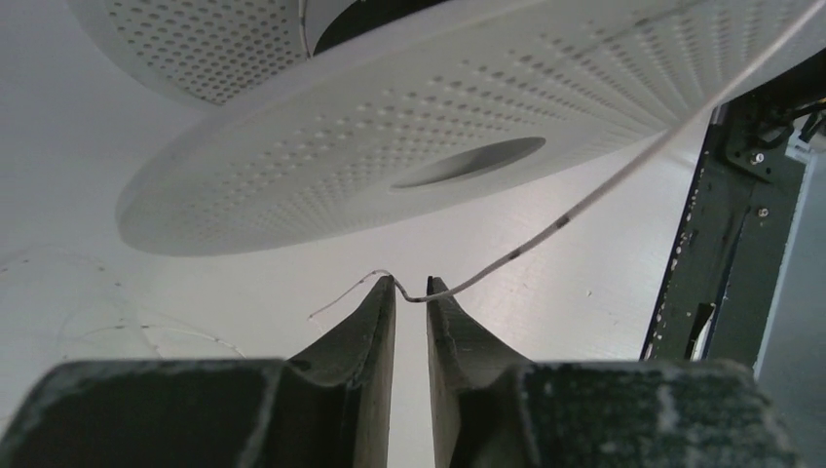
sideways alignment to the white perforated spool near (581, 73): 2.8 cm to the right
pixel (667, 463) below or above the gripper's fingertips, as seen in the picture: below
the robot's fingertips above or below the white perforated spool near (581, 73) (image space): below
